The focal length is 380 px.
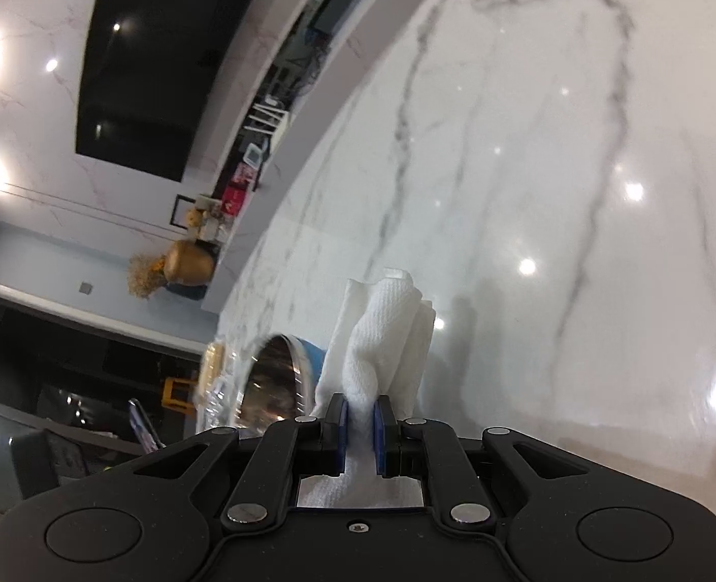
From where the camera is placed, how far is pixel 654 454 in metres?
0.083

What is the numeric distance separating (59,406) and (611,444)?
342.6 centimetres

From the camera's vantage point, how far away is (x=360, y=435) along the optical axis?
11.8cm

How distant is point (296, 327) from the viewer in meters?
0.389

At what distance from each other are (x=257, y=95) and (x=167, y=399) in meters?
2.357

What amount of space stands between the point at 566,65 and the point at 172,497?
0.236m

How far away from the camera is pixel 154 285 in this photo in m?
2.350

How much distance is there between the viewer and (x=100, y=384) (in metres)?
2.448

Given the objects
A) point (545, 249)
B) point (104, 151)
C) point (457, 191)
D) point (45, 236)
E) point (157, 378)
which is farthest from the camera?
point (157, 378)

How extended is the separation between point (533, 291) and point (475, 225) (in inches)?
2.27

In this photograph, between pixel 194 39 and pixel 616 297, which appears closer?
pixel 616 297

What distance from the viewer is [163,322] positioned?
2.443 metres

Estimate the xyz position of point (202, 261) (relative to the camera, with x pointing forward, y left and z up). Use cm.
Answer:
(229.0, 99.2, 19.6)

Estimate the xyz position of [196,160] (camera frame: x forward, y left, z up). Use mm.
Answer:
(1796, 847, 695)

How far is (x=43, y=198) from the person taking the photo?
1799 mm

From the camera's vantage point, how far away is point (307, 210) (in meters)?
0.474

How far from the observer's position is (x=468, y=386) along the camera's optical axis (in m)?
0.166

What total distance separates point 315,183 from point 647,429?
0.459 meters

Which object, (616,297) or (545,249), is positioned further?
(545,249)

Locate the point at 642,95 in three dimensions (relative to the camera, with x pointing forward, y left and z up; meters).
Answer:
(0.112, -0.120, 0.086)

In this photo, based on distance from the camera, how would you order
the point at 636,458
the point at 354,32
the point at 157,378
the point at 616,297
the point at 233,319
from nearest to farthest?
the point at 636,458 → the point at 616,297 → the point at 233,319 → the point at 354,32 → the point at 157,378

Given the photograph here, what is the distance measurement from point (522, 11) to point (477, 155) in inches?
4.96

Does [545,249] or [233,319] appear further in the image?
[233,319]
